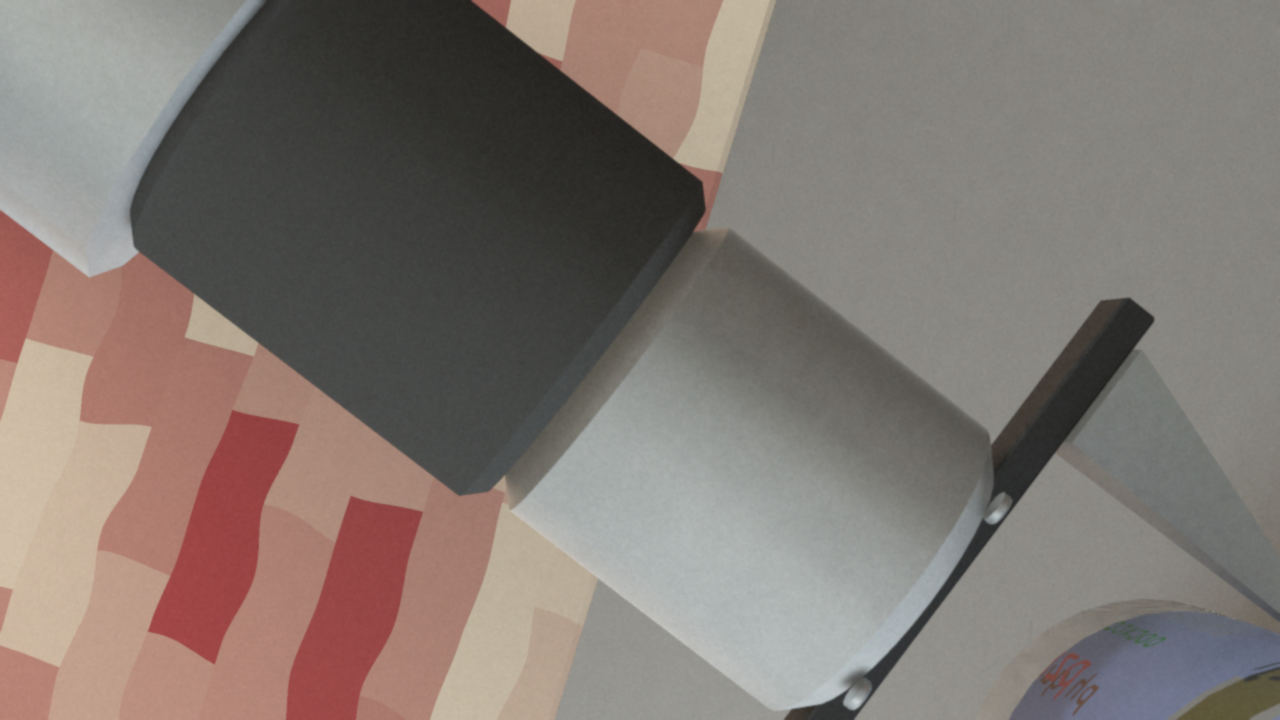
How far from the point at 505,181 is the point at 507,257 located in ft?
0.04

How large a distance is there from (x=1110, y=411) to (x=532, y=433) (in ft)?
0.29

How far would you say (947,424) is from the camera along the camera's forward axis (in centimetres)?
29.3

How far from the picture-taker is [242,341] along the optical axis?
2.126 feet

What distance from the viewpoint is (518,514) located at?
29.8cm

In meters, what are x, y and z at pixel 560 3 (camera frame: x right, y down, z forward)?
(-0.026, -0.118, 0.657)

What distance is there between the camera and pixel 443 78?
27.7cm

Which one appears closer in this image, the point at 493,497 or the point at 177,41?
the point at 177,41

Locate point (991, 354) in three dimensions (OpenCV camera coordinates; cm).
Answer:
(28.2, -0.4, 158.3)

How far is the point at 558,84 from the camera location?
11.41 inches

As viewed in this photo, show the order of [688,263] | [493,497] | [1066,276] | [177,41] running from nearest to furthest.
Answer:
[177,41] < [688,263] < [493,497] < [1066,276]

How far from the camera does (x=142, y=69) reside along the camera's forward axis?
26.3 centimetres

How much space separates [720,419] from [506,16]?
0.40 metres

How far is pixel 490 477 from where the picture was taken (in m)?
0.29

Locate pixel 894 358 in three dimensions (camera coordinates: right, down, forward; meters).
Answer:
(0.039, 0.000, 0.302)

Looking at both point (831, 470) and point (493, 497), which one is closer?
point (831, 470)

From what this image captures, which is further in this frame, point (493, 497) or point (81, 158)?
point (493, 497)

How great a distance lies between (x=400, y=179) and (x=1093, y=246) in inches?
54.28

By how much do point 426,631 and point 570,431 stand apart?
0.37 m

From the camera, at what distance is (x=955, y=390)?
1.58 m

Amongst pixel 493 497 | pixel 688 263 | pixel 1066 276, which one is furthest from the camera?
pixel 1066 276

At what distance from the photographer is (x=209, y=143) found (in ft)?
0.89

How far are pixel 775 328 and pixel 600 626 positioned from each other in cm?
129.9
